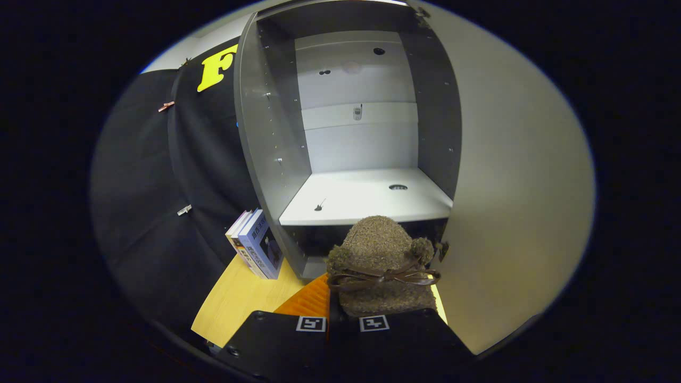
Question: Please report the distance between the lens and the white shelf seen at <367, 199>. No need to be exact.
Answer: Approx. 36 cm

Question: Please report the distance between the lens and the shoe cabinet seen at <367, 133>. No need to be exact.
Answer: Approx. 48 cm

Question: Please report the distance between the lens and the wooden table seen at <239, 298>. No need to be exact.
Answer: Approx. 41 cm

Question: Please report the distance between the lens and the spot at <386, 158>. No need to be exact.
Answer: Approx. 51 cm

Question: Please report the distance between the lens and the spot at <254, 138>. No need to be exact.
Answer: Approx. 24 cm

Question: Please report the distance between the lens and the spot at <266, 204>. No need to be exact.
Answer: Approx. 28 cm

